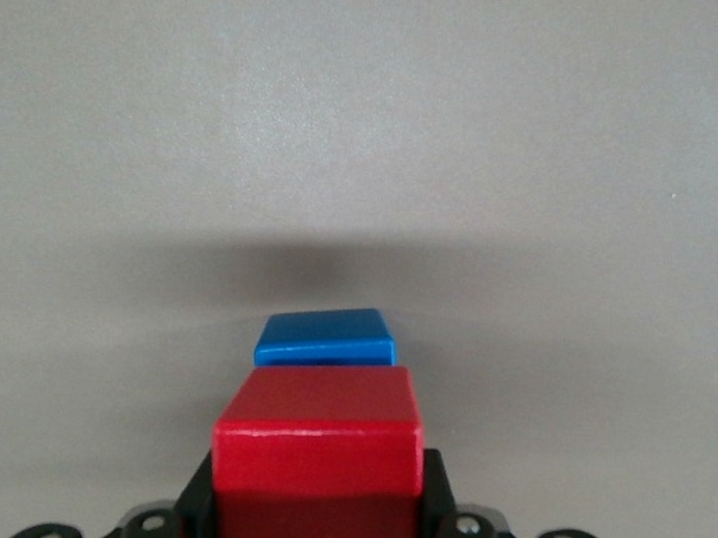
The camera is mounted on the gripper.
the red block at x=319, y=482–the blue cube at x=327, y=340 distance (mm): 66
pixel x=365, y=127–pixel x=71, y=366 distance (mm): 161
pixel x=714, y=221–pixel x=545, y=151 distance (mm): 86
